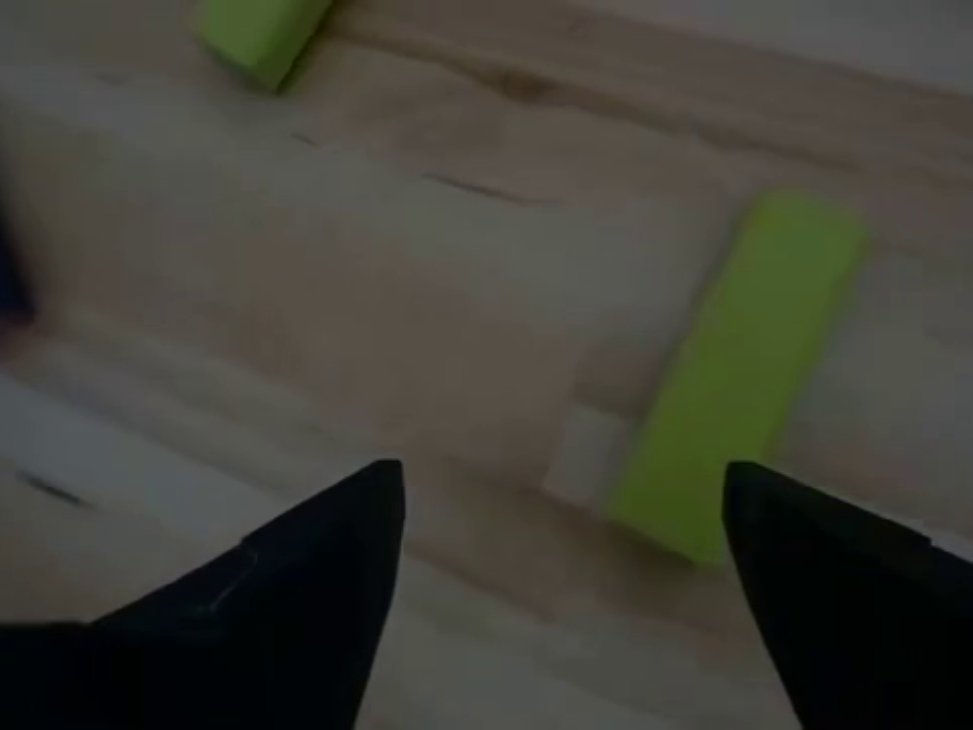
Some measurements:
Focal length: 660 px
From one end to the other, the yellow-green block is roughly 3 inches.
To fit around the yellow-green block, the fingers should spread 1 inch.
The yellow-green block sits 5 inches from the camera.
